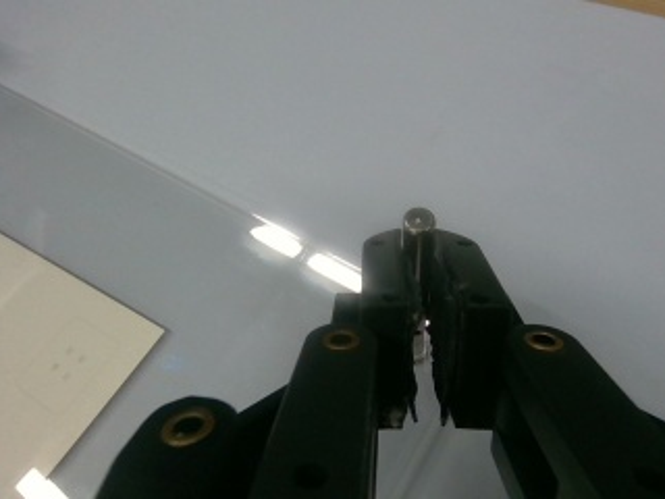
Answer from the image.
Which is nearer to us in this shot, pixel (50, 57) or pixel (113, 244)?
It looks like pixel (113, 244) is nearer.
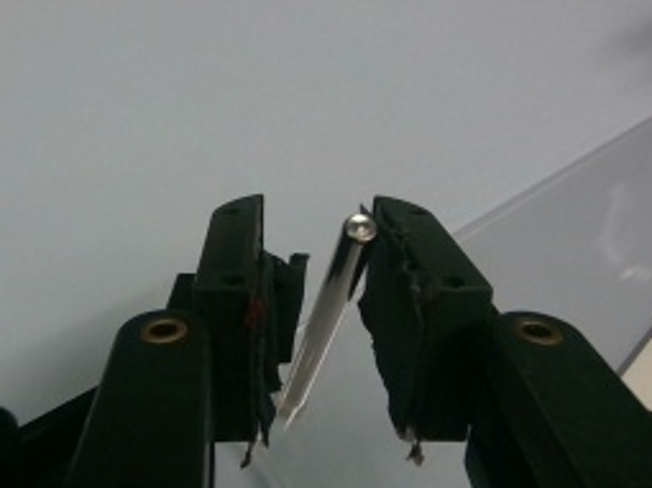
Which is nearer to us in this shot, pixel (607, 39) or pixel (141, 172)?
It looks like pixel (141, 172) is nearer.
